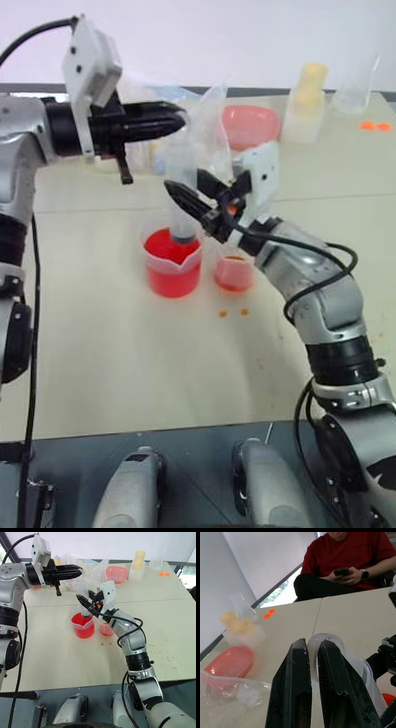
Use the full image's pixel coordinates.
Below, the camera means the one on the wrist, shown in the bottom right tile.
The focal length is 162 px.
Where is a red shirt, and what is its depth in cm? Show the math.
Location: (347, 552)
Opposite edges: (304, 559), (390, 543)
Apparent size = sqrt((390 - 304)^2 + (559 - 543)^2) = 87 px
Actual size: about 53.1 cm
Distance = focal length * actual size / apparent size = 162 * 53.1 / 87 = 98.9 cm
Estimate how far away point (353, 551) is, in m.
0.969
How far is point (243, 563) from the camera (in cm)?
95.4
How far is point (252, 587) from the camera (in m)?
1.004
